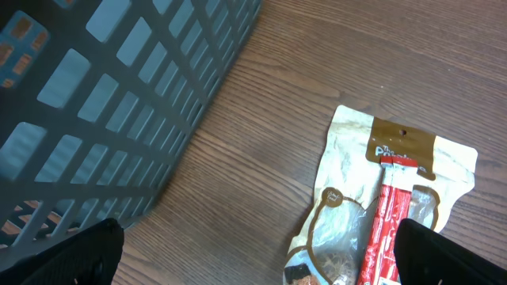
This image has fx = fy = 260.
horizontal and vertical fingertip correction for the red stick packet at (379, 270) = Right: 4.5 inches; down: 5.3 inches.
the snack bag at (367, 138) distance along gripper axis = 7.6 inches.
the snack bag at (367, 138) sideways correction = Right: 5.0 inches.
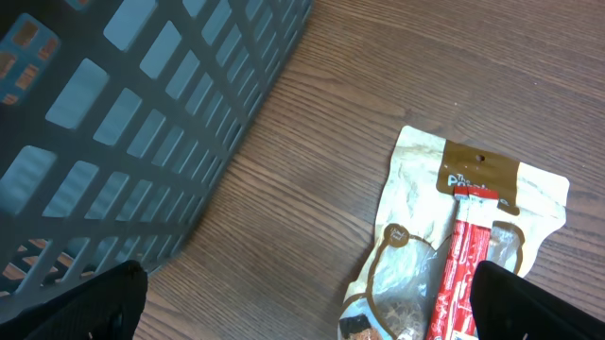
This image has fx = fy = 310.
the beige snack bag at (436, 164) distance along gripper axis = 7.7 inches.
the beige snack bag at (436, 164) sideways correction = Right: 5.0 inches.
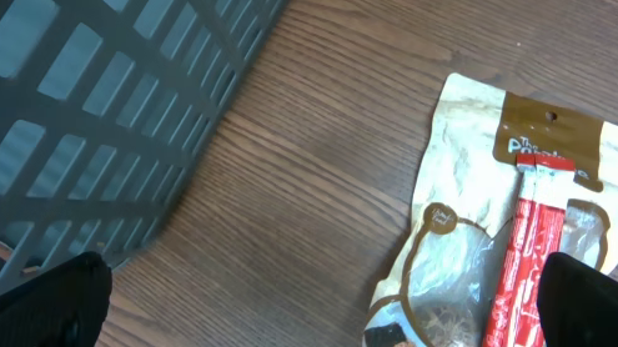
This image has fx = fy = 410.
the snack bag at (495, 125) distance along gripper axis = 7.6 inches.
the snack bag at (495, 125) sideways correction = Right: 5.0 inches.
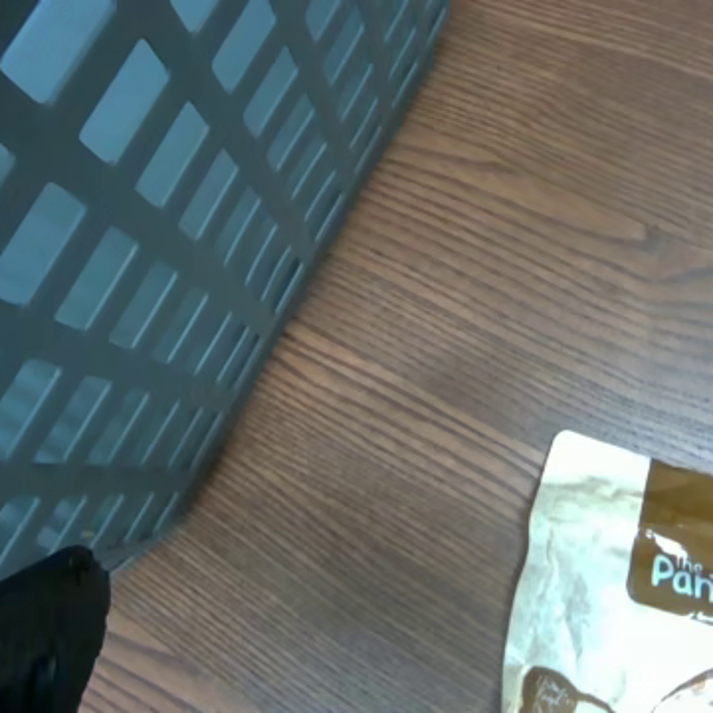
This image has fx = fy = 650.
the snack bag at (668, 545) distance along gripper axis = 5.3 inches.
the snack bag at (668, 545) sideways correction = Right: 3.8 inches.
